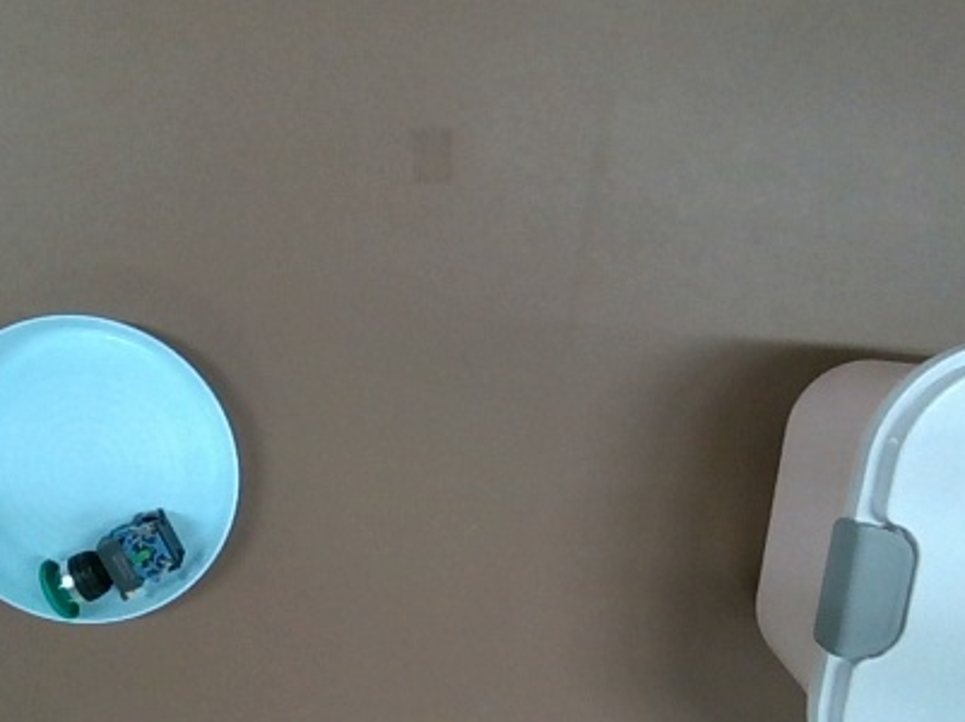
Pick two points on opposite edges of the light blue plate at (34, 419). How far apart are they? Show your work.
Real span ≈ 18.1 cm
Opposite edges: (79, 316), (79, 622)
Span in pixels = 622 − 316 = 306 px
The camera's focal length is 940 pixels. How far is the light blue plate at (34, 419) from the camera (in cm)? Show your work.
Depth = focal length × real span / span in pixels = 940 × 18.1 / 306 = 55.6 cm
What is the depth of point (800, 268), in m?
0.545
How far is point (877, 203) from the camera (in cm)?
53.7
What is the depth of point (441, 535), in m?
0.575
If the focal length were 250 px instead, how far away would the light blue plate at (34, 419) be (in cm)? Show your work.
Depth = focal length × real span / span in pixels = 250 × 18.1 / 306 = 14.8 cm
